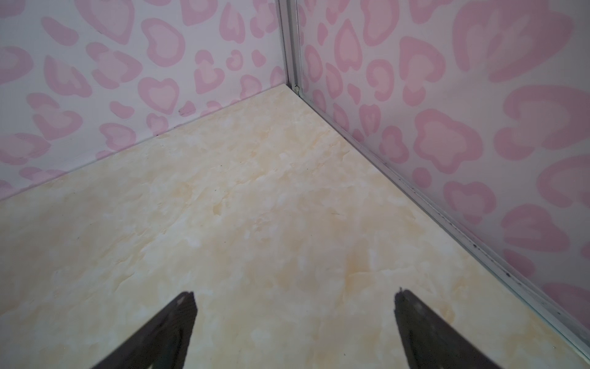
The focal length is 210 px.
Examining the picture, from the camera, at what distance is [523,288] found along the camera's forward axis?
24.5 cm

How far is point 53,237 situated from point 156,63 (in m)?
0.317

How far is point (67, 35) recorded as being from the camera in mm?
320

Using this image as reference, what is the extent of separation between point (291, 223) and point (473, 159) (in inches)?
9.38

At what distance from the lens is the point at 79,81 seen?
35.6 cm

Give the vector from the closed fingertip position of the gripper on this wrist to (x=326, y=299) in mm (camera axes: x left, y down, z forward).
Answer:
(-36, 65, 129)

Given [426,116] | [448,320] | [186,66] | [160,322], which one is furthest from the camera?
[186,66]

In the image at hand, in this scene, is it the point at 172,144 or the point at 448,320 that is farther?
the point at 172,144

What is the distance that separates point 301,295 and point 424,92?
28.3 cm

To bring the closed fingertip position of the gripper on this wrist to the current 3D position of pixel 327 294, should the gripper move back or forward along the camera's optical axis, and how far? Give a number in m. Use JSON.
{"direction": "forward", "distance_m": 0.132}

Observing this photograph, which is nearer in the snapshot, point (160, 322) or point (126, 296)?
point (160, 322)

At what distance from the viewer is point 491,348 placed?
187 mm

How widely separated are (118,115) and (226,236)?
0.351 meters

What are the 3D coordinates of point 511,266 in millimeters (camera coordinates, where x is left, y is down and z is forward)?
(-278, 96, 261)

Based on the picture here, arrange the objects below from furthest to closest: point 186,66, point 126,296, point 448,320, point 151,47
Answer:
point 186,66
point 151,47
point 126,296
point 448,320

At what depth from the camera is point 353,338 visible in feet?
0.661

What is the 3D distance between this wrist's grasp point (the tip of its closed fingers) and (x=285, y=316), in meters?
0.147

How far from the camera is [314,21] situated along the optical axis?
395 millimetres

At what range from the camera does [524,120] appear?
0.197 m

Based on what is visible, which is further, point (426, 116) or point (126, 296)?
point (426, 116)

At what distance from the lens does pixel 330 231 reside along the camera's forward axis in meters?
0.269

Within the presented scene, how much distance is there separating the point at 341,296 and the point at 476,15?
11.50 inches

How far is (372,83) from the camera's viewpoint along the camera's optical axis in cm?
33.7

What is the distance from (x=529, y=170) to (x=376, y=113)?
0.204m

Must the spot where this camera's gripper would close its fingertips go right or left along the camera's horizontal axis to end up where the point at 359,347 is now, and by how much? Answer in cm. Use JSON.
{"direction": "right", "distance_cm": 6.4}

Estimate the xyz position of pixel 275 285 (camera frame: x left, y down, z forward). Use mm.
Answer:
(20, 107, 238)

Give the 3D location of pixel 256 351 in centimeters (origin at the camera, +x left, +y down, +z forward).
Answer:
(3.6, 15.4, 20.4)
